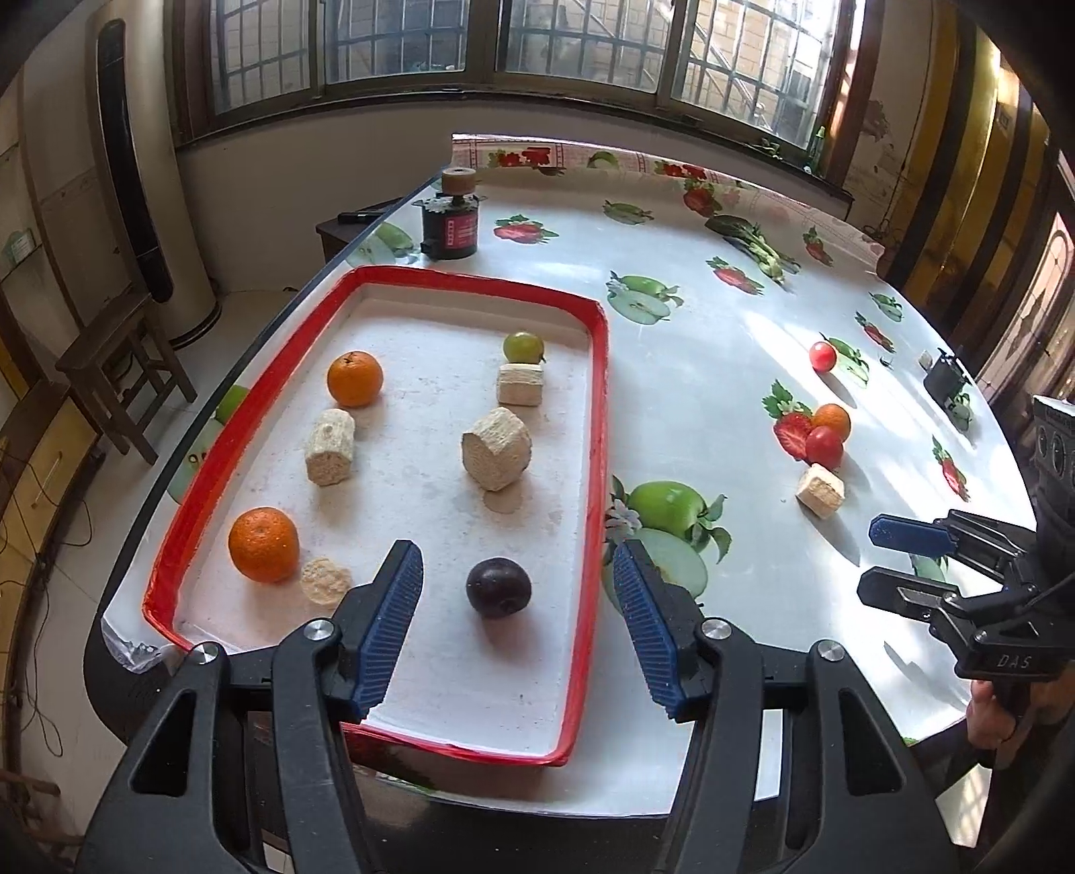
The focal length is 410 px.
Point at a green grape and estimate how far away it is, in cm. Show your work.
Pixel: (523, 347)
Endpoints: (502, 348), (544, 348)
Span in pixels = 544 - 502 = 42 px
Physical span ≈ 2.8 cm
Distance from the camera = focal length · physical span / span in pixels = 410 · 2.8 / 42 = 27.3 cm
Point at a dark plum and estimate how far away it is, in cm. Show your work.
Pixel: (498, 587)
Endpoints: (467, 598), (528, 577)
Span in pixels = √((528 - 467)² + (598 - 577)²) = 65 px
Physical span ≈ 2.8 cm
Distance from the camera = focal length · physical span / span in pixels = 410 · 2.8 / 65 = 17.7 cm
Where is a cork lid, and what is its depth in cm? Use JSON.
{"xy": [458, 181], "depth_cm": 33.2}
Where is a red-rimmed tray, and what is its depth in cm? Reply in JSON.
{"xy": [597, 431], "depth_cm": 23.1}
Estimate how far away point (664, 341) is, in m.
0.328
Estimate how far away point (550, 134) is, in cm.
109.6
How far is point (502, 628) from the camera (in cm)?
17.5
